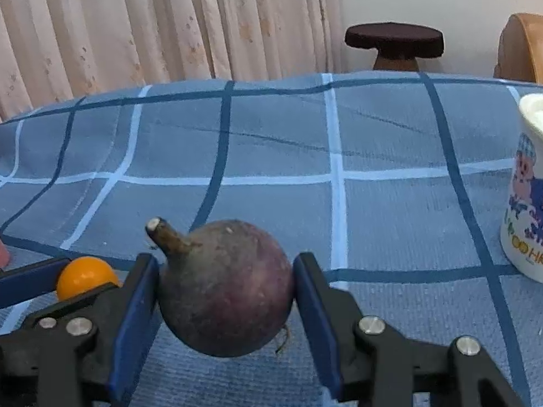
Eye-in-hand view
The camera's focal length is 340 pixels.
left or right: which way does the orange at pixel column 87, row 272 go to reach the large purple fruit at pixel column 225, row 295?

right

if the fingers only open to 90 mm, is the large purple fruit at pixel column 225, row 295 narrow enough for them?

yes

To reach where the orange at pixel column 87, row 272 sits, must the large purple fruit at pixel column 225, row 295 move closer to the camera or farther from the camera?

farther

